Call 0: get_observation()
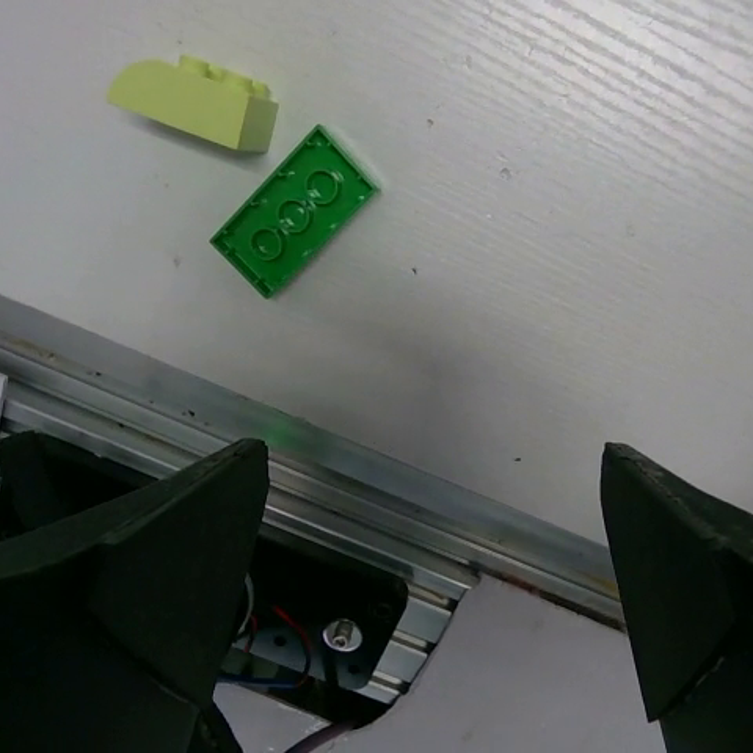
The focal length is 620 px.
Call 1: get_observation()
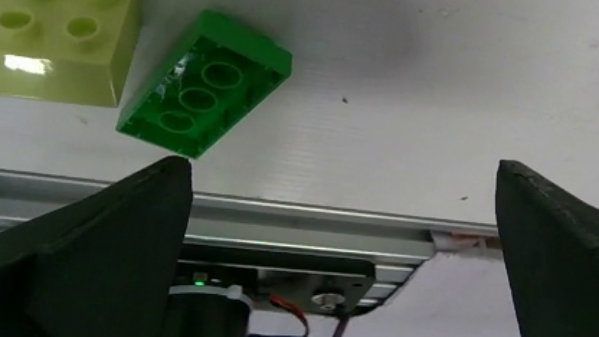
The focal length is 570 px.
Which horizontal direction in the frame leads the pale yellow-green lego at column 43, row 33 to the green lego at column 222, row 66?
right
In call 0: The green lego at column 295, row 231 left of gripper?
Yes.
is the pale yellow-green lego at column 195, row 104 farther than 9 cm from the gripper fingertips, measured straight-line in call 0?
Yes.
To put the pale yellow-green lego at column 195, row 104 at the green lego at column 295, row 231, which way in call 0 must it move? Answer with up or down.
down
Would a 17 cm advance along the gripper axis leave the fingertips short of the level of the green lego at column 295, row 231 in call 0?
No.
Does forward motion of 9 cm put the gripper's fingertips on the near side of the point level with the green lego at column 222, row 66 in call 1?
No.
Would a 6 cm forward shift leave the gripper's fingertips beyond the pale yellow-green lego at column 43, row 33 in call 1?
Yes.
